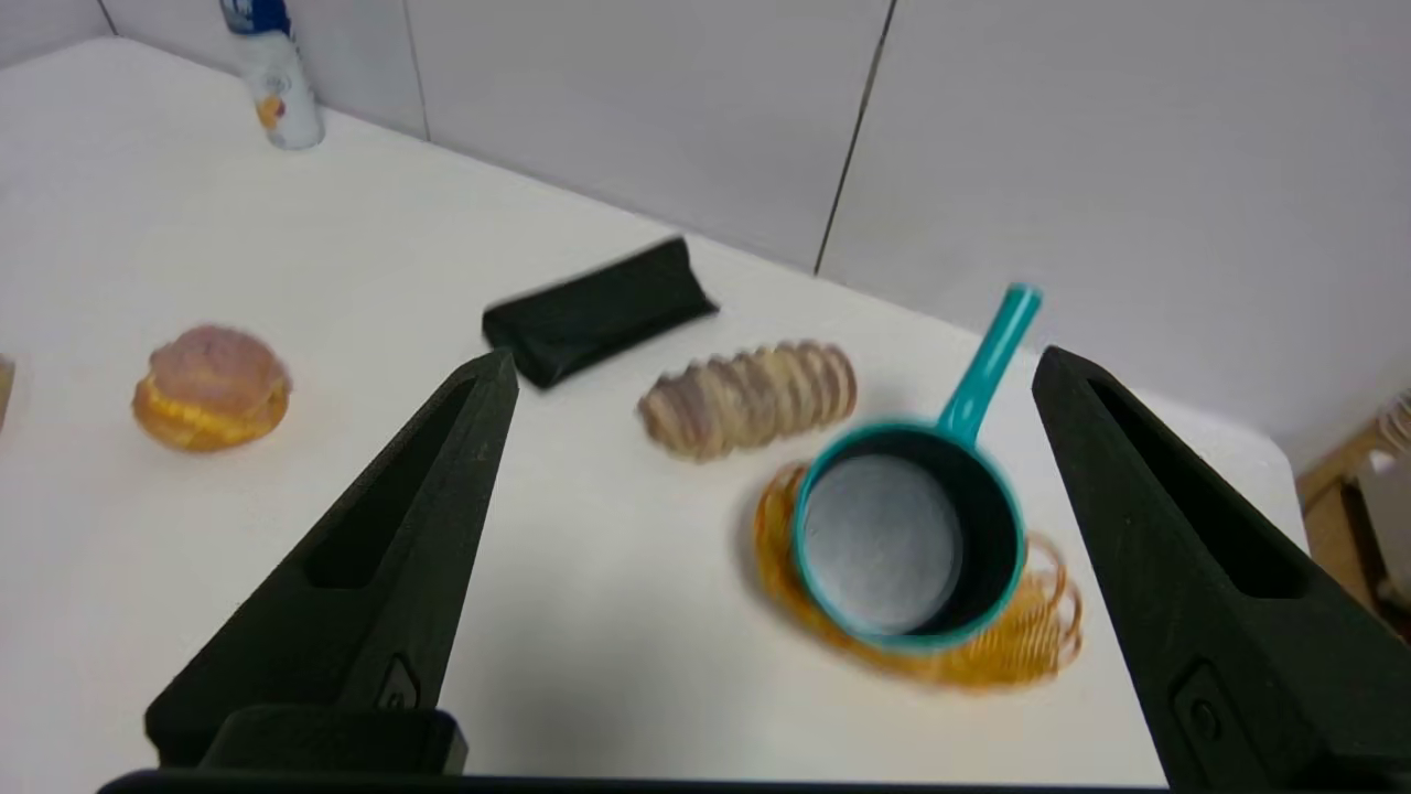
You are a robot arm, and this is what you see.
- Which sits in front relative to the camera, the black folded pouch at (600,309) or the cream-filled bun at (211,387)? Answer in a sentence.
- Checking the black folded pouch at (600,309) against the cream-filled bun at (211,387), the one with less depth is the cream-filled bun.
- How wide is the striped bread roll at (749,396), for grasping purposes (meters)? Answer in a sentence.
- The real width of the striped bread roll at (749,396) is roughly 0.066 m.
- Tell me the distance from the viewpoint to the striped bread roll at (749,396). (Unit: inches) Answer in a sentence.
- In this image, the depth of the striped bread roll at (749,396) is roughly 18.6 in.
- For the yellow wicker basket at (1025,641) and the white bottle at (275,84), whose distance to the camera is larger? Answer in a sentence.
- Between the yellow wicker basket at (1025,641) and the white bottle at (275,84), the more distant from the lens is the white bottle.
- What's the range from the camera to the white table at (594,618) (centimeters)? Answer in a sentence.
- The white table at (594,618) lies at roughly 40.0 cm from the camera.
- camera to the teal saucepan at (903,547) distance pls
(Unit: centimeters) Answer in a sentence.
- From the viewpoint of this photo, the teal saucepan at (903,547) is 39.0 cm away.
